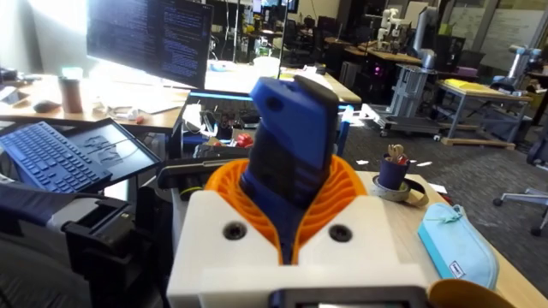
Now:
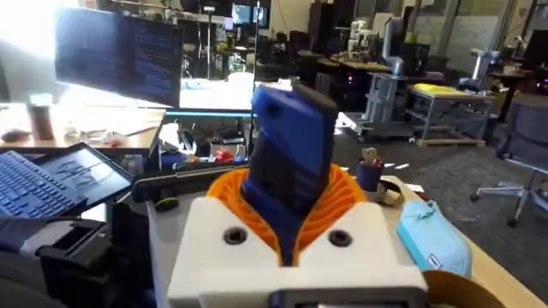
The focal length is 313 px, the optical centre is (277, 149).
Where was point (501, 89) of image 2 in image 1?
[538, 90]
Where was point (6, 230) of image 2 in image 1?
[35, 203]
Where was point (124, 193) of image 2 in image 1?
[148, 174]
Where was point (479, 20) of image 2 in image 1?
[521, 15]
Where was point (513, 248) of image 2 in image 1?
[535, 257]
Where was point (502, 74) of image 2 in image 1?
[540, 74]
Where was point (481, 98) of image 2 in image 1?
[515, 99]
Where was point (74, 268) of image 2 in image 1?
[97, 246]
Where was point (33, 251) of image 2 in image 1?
[59, 226]
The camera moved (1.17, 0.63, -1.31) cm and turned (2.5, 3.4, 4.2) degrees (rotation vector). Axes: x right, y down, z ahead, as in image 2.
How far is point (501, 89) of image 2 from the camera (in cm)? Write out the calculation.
Match in image 1: (538, 90)
Lens distortion: small
Corrected for the turn = (538, 90) rotated by (-2.5, -3.4, -4.2) degrees = (502, 89)
Parallax in x = 502 - 501 = 1 px, too small to triangulate
Estimated depth ~ 463.3 cm
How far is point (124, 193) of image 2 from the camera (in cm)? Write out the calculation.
Match in image 1: (148, 174)
Lens distortion: small
Corrected for the turn = (148, 174) rotated by (-2.5, -3.4, -4.2) degrees = (128, 199)
Parallax in y = 199 - 193 = 6 px, too small to triangulate
Estimated depth ~ 78.9 cm
